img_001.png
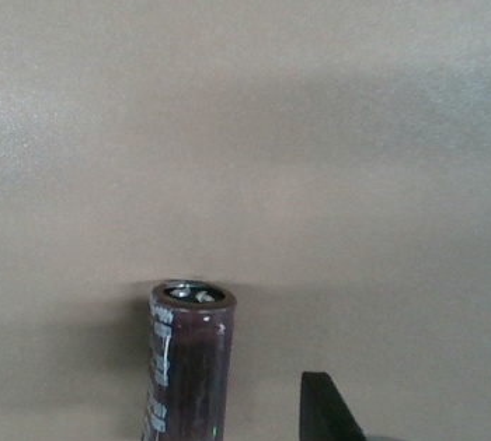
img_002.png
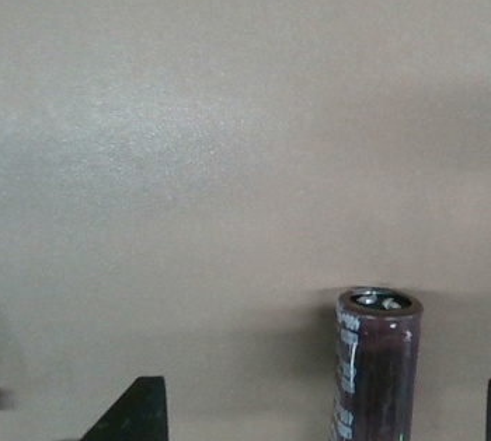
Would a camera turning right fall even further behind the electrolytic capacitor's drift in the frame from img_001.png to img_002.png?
No
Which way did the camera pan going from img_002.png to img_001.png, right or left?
Right
